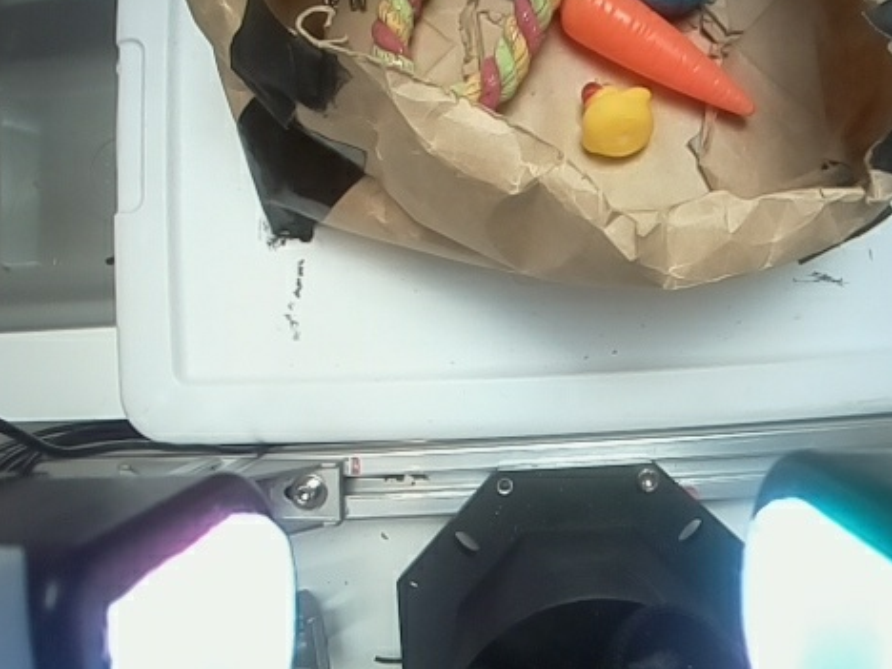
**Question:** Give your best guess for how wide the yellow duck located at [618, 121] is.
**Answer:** ~0.031 meters

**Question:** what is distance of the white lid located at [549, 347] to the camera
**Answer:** ~0.281 meters

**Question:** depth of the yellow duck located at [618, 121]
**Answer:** ~0.271 meters

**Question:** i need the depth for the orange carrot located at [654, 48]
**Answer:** ~0.270 meters

